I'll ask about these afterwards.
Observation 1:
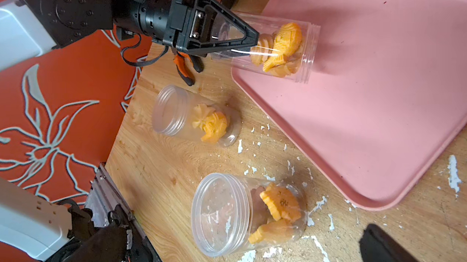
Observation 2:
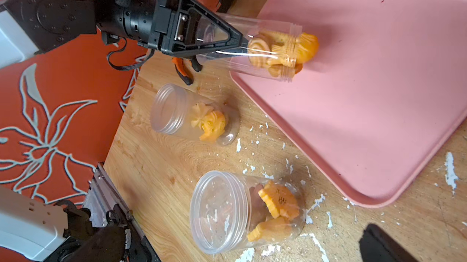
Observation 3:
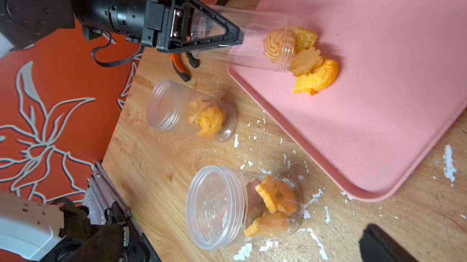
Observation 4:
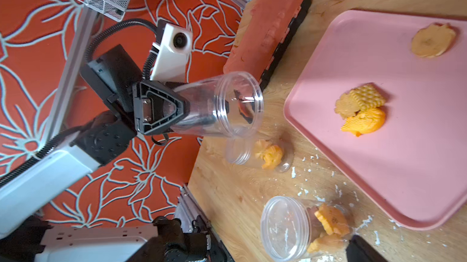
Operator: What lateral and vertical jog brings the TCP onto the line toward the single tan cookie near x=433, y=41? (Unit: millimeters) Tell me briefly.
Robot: Approximately 219 millimetres to the right and 70 millimetres up.
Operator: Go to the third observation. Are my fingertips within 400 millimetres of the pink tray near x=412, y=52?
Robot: Yes
